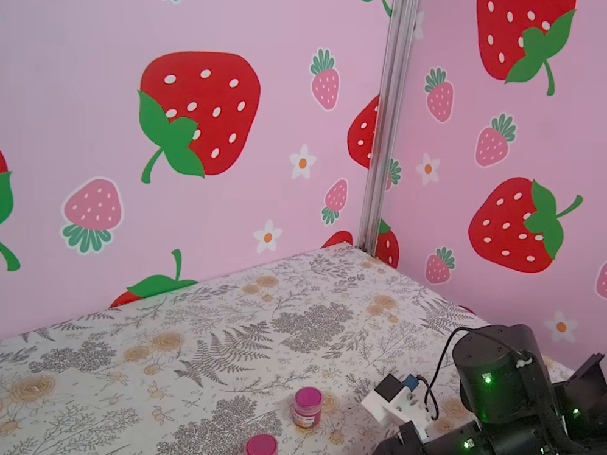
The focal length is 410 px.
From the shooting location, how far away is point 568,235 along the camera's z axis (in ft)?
2.00

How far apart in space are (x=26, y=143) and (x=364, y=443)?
50.1 cm

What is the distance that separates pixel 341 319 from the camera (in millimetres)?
673

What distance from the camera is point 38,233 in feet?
1.97

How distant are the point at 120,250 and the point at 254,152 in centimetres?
24.4

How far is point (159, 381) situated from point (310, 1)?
57.1cm

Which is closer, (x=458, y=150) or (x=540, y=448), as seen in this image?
(x=540, y=448)

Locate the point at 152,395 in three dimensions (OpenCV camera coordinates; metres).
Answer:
(-0.171, 0.189, 0.520)

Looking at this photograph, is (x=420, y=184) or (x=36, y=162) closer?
(x=36, y=162)

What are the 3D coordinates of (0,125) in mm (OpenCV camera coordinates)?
(-310, -96, 550)

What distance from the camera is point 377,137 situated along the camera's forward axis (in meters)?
0.89

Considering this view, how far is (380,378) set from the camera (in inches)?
21.61

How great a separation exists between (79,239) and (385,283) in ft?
1.57

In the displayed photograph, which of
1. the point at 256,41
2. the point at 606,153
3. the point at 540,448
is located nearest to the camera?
the point at 540,448

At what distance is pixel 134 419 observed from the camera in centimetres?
48.7

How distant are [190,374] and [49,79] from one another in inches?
13.79

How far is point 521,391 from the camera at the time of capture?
27.8 cm

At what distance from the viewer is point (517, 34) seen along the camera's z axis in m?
0.64

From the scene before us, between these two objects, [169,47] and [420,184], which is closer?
[169,47]

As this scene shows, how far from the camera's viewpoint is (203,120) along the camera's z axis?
2.218 ft

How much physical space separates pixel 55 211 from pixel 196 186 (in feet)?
0.58

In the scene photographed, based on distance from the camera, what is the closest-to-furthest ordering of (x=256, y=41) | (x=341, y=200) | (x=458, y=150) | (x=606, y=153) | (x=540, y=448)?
(x=540, y=448)
(x=606, y=153)
(x=256, y=41)
(x=458, y=150)
(x=341, y=200)

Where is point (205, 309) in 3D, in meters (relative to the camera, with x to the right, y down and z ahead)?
(-0.143, 0.124, 0.680)
